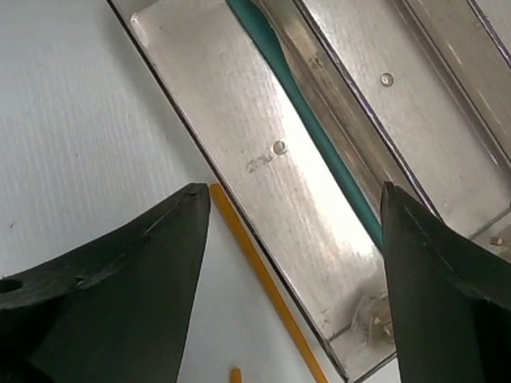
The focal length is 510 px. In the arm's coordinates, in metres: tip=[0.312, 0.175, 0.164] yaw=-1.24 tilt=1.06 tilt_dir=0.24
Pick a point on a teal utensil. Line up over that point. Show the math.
Teal utensil: pixel (302, 114)
Spot straight below the gripper: (261, 210)
Offset right in the picture: about 0.022 m
Offset up in the picture: about 0.056 m
Picture right, in the arm's axes = (cos(yaw), sin(yaw)) = (cos(-1.24), sin(-1.24)) = (0.325, -0.946)
Picture up, in the arm's axes = (-sin(yaw), cos(yaw)) = (0.946, 0.325)
Move = offset right * picture right + offset up * picture up = 0.022 * (0.325, -0.946) + 0.056 * (0.946, 0.325) = (0.060, -0.003) m
Target = tip + move = (0.312, 0.175) + (0.060, -0.003) = (0.372, 0.172) m
Distance to move = sqrt(0.060^2 + (-0.003)^2) = 0.060 m
Lined up already (within 0.02 m)? 0.060 >= 0.02, so no
